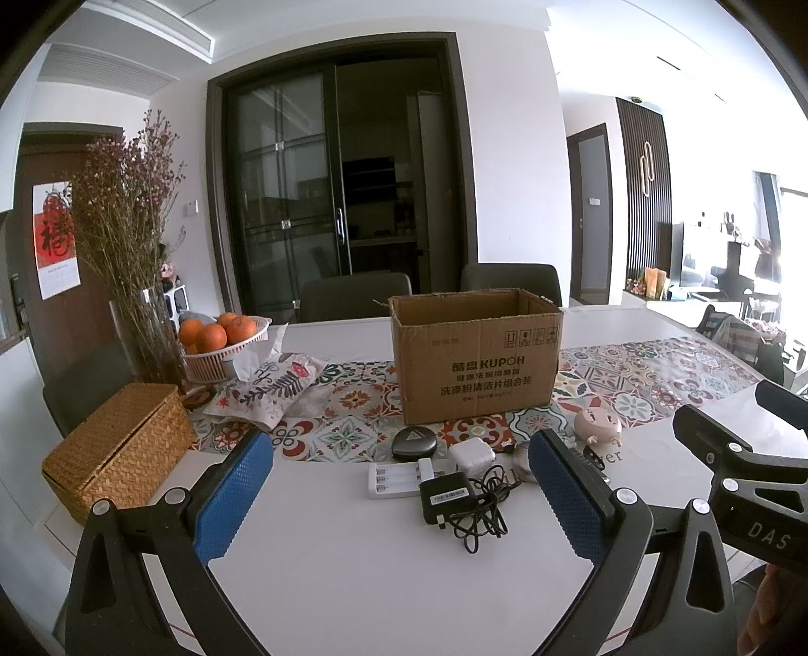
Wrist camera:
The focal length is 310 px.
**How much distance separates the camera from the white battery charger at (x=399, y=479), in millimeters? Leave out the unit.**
334

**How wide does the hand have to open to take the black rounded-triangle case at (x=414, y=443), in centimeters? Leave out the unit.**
5.6

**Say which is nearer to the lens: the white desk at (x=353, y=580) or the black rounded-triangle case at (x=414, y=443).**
white desk

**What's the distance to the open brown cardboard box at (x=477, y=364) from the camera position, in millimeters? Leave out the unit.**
396

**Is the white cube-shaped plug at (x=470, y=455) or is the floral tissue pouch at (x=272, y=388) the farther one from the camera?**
floral tissue pouch

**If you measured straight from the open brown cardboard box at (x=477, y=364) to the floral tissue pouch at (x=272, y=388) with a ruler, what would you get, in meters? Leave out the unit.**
0.308

